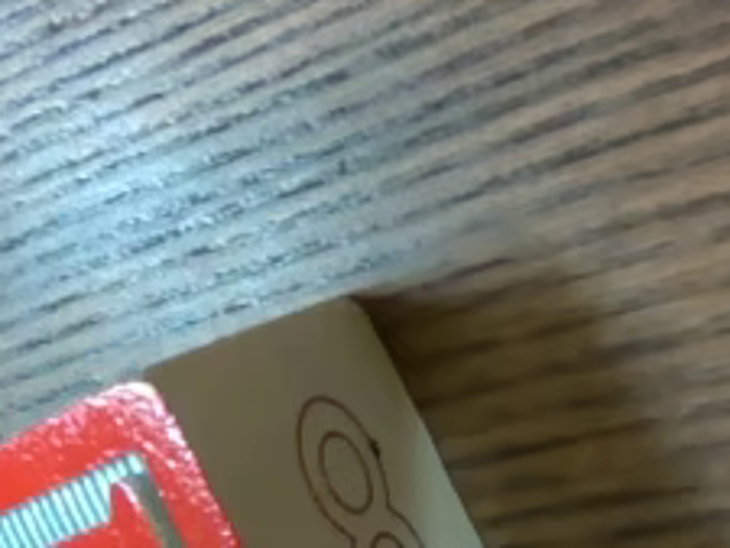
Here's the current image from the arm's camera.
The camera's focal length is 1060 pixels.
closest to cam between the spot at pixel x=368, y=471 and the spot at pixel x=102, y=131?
The spot at pixel x=368, y=471

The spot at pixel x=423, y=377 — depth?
86 mm

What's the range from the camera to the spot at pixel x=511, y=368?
83 mm

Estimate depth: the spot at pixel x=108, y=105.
95 mm

